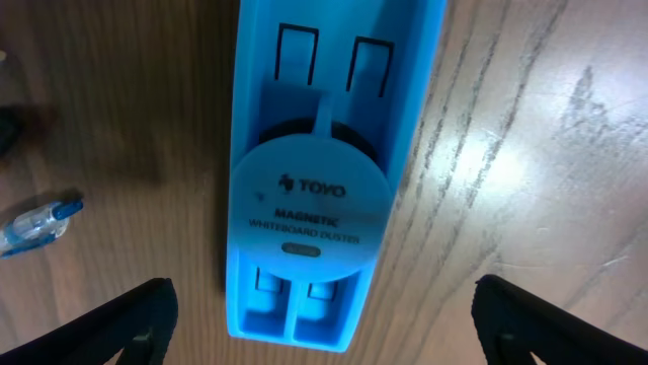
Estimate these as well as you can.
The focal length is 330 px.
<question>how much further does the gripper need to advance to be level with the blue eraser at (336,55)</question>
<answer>3.3 cm</answer>
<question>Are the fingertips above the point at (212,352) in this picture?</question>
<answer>yes</answer>
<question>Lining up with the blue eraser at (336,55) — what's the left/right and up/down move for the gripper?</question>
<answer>right: 0.5 cm and up: 6.5 cm</answer>
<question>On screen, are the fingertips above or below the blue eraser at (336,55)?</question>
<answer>below</answer>
